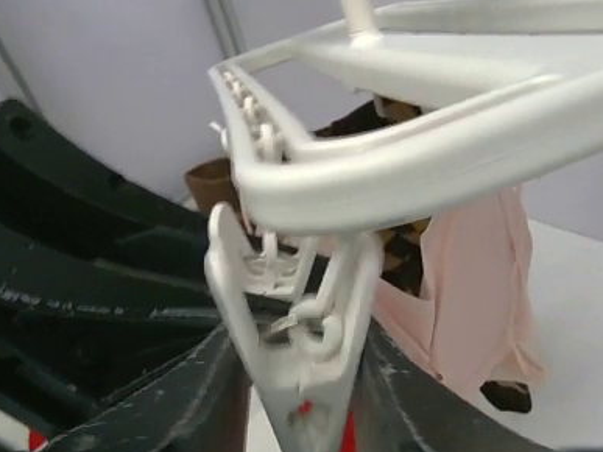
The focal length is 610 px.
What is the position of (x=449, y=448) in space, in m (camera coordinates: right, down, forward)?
(0.018, 0.026, 0.072)

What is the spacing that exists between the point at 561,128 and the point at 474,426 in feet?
0.16

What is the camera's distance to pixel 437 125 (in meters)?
0.10

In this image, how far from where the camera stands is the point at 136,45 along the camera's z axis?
0.85 meters

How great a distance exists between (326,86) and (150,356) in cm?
75.2

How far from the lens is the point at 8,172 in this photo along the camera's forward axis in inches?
6.92

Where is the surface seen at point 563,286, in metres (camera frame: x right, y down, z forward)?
(0.284, 0.065, 0.653)

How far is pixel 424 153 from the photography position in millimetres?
97

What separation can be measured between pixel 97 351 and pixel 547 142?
137 millimetres

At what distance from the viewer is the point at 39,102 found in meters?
0.74

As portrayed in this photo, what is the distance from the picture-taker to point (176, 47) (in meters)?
0.90

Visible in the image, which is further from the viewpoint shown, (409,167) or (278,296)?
(278,296)

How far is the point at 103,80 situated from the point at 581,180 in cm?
61.6

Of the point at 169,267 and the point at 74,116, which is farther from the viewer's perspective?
the point at 74,116

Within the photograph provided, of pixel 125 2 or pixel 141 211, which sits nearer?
pixel 141 211

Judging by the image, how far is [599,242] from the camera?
68.7 centimetres

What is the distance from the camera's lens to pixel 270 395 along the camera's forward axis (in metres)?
0.12
